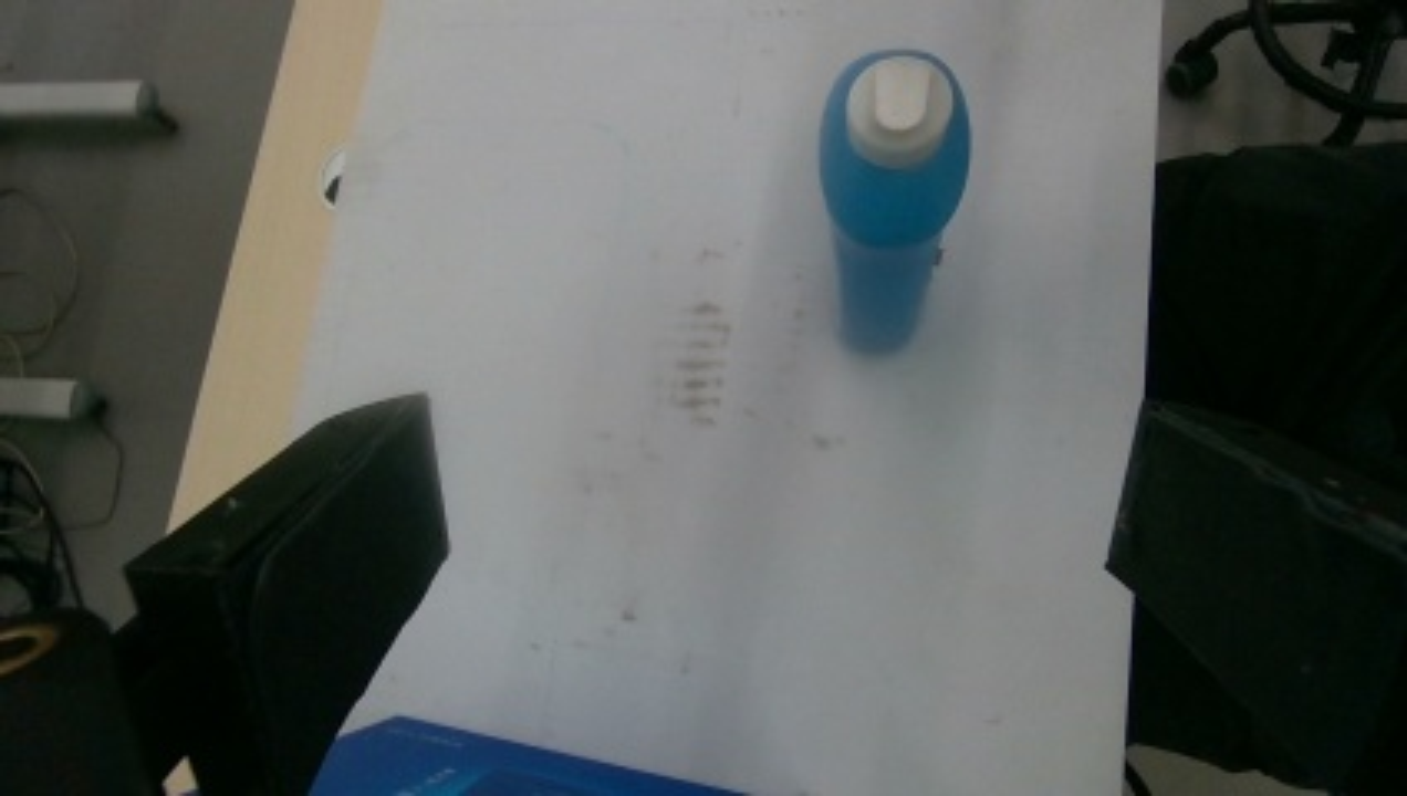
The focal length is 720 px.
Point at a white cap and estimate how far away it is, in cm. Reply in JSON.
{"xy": [900, 91], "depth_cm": 21.9}
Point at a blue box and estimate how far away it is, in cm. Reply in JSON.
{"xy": [403, 757], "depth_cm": 35.6}
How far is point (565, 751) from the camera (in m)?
0.396
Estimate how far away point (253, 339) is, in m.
0.499
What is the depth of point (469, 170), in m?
0.472
